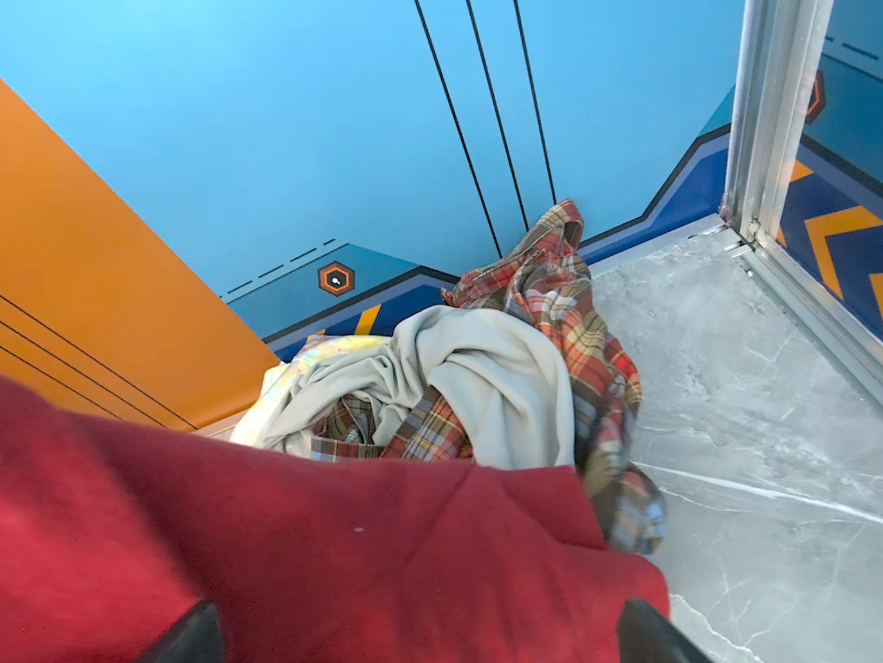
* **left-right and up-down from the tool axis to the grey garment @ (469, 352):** Right by 4.3 cm, down by 5.2 cm
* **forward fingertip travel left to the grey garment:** 25.0 cm
